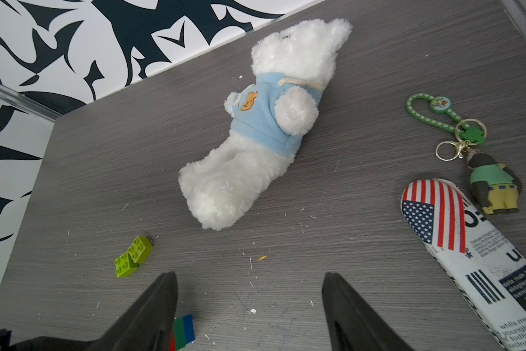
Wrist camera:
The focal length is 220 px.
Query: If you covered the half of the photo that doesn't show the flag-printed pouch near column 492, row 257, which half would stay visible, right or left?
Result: right
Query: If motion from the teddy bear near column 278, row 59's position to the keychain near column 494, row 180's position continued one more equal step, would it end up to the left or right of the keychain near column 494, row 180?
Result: right
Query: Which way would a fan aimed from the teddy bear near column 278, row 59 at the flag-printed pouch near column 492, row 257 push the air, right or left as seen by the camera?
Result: right
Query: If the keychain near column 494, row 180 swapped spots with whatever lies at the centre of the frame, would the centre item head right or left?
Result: right
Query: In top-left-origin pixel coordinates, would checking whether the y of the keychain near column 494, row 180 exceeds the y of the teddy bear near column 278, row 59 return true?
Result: yes
